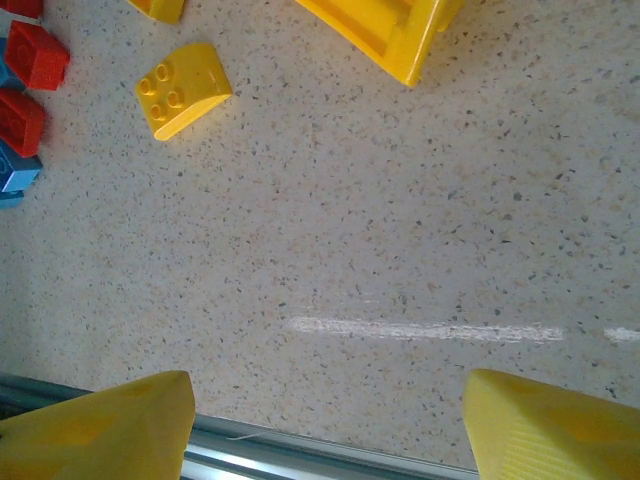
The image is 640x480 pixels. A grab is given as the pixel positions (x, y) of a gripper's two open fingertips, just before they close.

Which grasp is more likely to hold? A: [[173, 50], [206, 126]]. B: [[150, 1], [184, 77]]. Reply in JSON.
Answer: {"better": "A", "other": "finger_hits_object"}

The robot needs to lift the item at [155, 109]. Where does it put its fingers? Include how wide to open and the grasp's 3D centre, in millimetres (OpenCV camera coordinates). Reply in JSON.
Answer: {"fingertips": [[165, 51], [201, 135]], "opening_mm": 55, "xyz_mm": [-84, -92, 237]}

